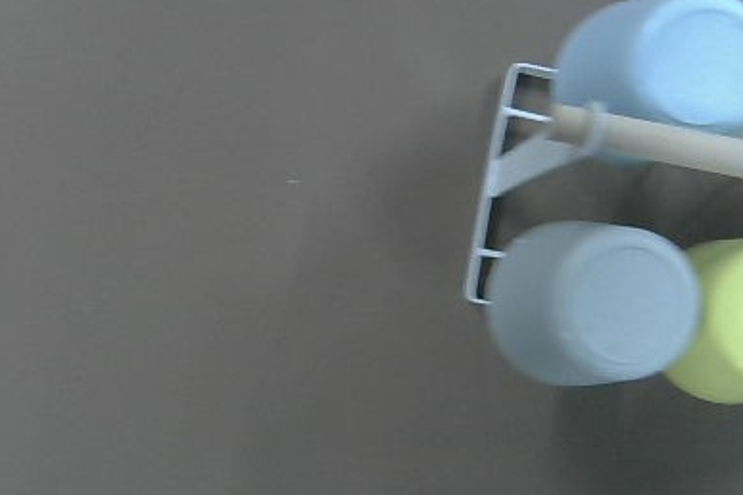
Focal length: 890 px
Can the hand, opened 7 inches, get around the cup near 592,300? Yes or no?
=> Yes.
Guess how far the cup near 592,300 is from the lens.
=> 12.5 inches from the camera.
